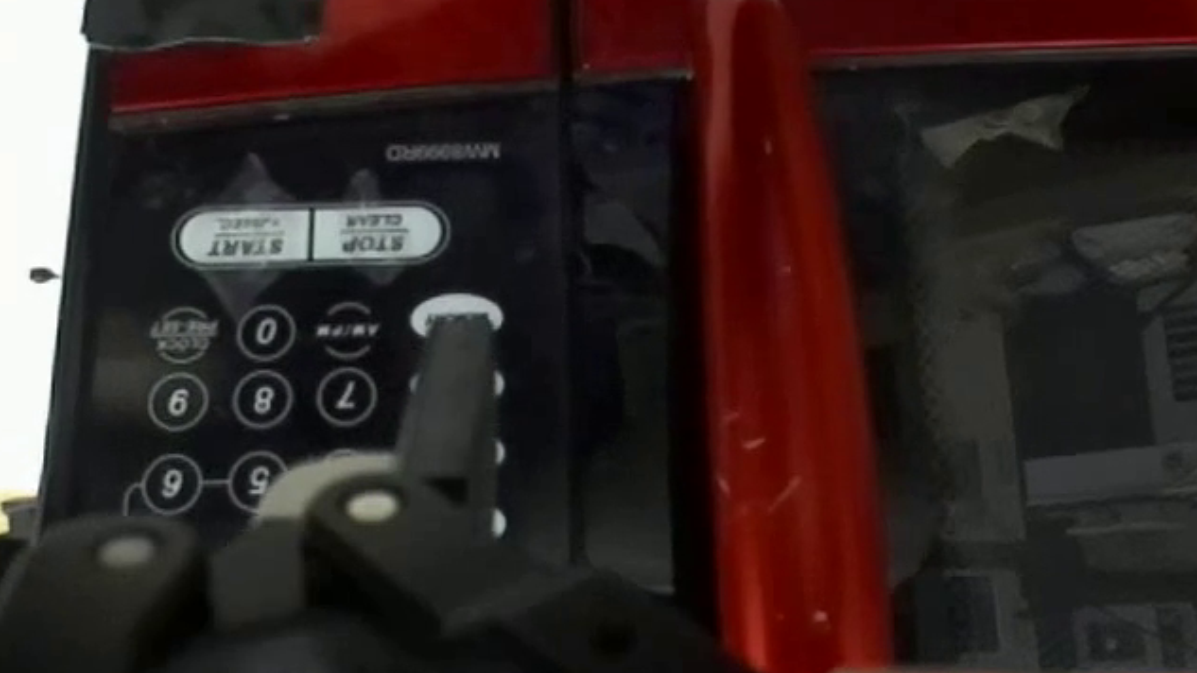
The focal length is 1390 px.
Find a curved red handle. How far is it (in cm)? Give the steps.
Position in the image: (802, 598)
Edge pixels: (703, 329), (855, 317)
Span in pixels = √((855 - 703)² + (329 - 317)²) = 152 px
Actual span ≈ 2.6 cm
Distance from the camera = focal length · actual span / span in pixels = 1390 · 2.6 / 152 = 23.8 cm
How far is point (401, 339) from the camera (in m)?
0.268
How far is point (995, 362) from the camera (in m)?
0.271
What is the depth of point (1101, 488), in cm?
26.4
